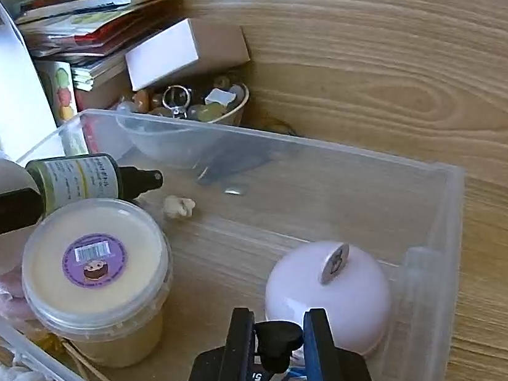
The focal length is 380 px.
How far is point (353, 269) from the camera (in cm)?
17.0
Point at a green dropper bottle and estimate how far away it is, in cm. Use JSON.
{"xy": [84, 179], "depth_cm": 18.8}
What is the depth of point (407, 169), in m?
0.181
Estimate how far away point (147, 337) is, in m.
0.170
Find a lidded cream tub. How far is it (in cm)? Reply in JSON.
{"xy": [94, 262], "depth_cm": 14.7}
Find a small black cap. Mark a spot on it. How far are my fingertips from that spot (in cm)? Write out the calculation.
Where the fingertips would meet: at (278, 332), depth ≈ 12.9 cm
Small black cap: at (278, 340), depth ≈ 11.8 cm
Ahead = object depth - fingertip depth = 11.8 - 12.9 = -1.1 cm
Right of the fingertips ≈ 0.0 cm
Down from the fingertips ≈ -0.1 cm
Total distance = √(ahead² + right² + down²) = √((-1.1)² + 0.0² + (-0.1)²) = 1.1 cm
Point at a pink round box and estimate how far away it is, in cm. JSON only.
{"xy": [330, 293], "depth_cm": 16.3}
